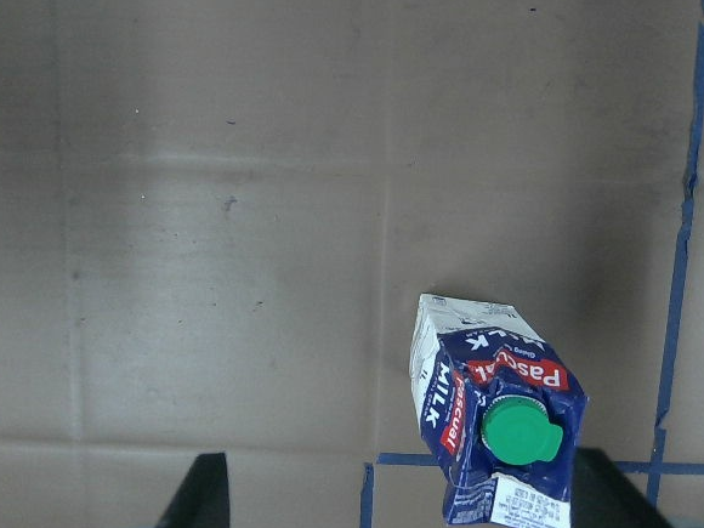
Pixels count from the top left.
In the actual world, the spot at (363, 68) is how far from the spot at (387, 389) (meters)? Reply in plain English.
=> The distance of the spot at (363, 68) from the spot at (387, 389) is about 0.253 metres.
Give an estimate of the distance between the spot at (642, 100) and the spot at (102, 238). I need it in meters. Reply in plain English.
=> As the crow flies, the spot at (642, 100) to the spot at (102, 238) is 0.429 metres.
How far back from the lens is the spot at (642, 100) (meters)? Reply in plain English.
=> Relative to the camera, the spot at (642, 100) sits at a depth of 0.420 metres.
What depth would a depth sensor at the camera report for the spot at (192, 141) (meters)? Reply in plain English.
=> The distance from the camera to the spot at (192, 141) comes out to 0.434 metres.
